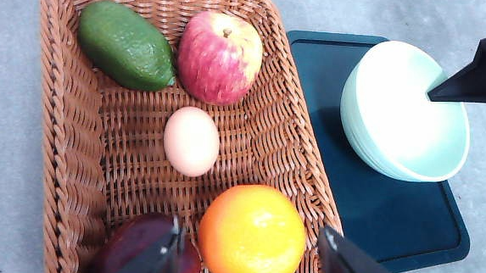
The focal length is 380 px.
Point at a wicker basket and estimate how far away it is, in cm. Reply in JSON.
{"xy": [54, 155], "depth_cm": 24.5}
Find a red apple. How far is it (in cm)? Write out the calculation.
Location: (220, 57)
Opposite edges: (209, 102), (228, 15)
Apparent size = √((228 − 209)² + (102 − 15)²) = 89 px
Actual size ≈ 7.6 cm
Distance = focal length × actual size / apparent size = 380 × 7.6 / 89 = 32.4 cm
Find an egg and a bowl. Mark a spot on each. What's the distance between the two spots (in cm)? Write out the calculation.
Egg: pixel (192, 141), depth ≈ 29.6 cm
Bowl: pixel (401, 118), depth ≈ 41.2 cm
Difference across the image ≈ 20.6 cm
Depth difference = 41.2 − 29.6 = 11.6 cm
Distance = √(difference across the image² + depth difference²) = √(20.6² + 11.6²) = 23.6 cm
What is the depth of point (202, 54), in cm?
30.1
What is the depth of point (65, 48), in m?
0.28
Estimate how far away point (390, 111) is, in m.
0.41
